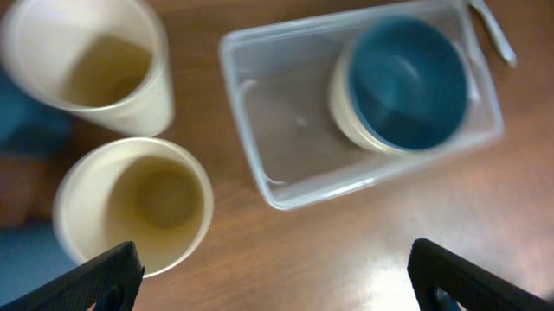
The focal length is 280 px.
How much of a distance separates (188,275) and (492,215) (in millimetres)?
474

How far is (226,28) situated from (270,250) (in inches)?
11.89

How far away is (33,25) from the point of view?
0.617ft

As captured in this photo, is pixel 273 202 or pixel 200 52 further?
pixel 200 52

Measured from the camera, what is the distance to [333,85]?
0.33m

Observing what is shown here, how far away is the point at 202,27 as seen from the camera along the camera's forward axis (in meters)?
0.37

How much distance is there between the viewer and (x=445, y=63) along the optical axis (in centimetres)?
35.5

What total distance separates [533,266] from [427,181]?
24.3cm

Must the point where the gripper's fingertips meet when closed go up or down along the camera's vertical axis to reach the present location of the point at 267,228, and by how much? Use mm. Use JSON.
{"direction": "down", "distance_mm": 60}

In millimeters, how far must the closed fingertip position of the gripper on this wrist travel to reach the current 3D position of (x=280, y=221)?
280

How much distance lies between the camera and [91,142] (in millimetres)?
328

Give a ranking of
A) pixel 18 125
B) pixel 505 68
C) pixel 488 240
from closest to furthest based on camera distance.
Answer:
pixel 18 125 < pixel 488 240 < pixel 505 68

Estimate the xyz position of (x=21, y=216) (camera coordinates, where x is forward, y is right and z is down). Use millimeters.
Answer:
(304, -280, 66)

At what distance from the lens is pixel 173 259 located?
18.6cm

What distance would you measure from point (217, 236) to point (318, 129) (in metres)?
0.20

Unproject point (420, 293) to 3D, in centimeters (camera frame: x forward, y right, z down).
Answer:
(9.0, 4.6, 4.4)

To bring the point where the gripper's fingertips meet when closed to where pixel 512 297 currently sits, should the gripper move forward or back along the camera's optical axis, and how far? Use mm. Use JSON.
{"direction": "back", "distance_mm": 37}

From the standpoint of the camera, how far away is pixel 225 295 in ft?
1.13

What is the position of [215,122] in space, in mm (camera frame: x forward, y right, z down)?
(363, -81, -44)

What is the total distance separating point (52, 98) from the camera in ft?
0.59

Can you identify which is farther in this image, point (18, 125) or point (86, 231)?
point (18, 125)

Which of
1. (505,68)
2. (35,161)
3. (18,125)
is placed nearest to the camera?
(18,125)

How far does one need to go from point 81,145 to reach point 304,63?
30.1cm

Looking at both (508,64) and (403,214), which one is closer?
(403,214)

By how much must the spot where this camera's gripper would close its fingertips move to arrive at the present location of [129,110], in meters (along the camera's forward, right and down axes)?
(0.108, -0.107, -0.067)

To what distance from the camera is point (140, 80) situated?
33.3 centimetres
